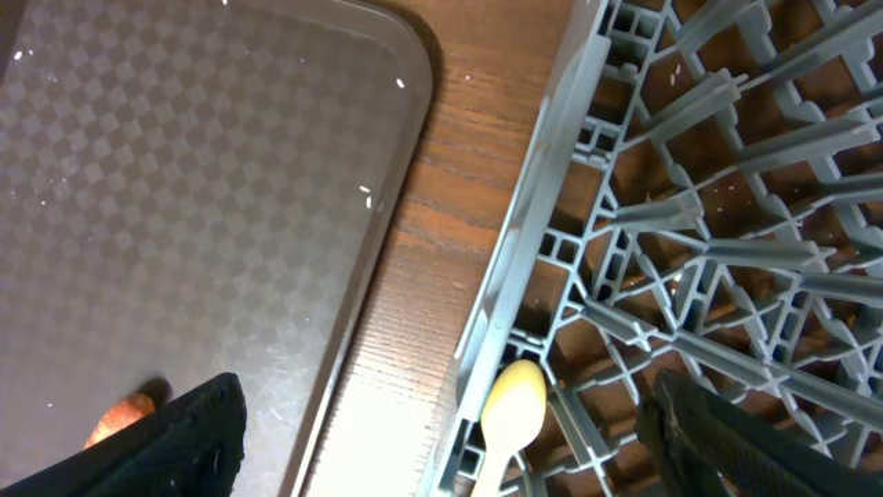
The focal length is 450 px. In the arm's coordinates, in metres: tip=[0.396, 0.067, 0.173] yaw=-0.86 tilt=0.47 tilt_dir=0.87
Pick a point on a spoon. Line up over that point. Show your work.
Spoon: at (513, 413)
Where the gripper would land: (463, 312)
Error right in the image ≈ 0.028 m
Error up in the image ≈ -0.050 m
Image right, in the arm's axes = (cos(yaw), sin(yaw)) = (cos(-0.86), sin(-0.86)) = (0.652, -0.758)
Image up, in the arm's axes = (-sin(yaw), cos(yaw)) = (0.758, 0.652)
Move = error right * image right + error up * image up = 0.028 * (0.652, -0.758) + (-0.050) * (0.758, 0.652) = (-0.020, -0.054) m
Goal = tip + move = (0.396, 0.067) + (-0.020, -0.054) = (0.376, 0.013) m
Length of the move = sqrt((-0.020)^2 + (-0.054)^2) = 0.058 m
Lined up already (within 0.02 m)? 0.058 >= 0.02, so no
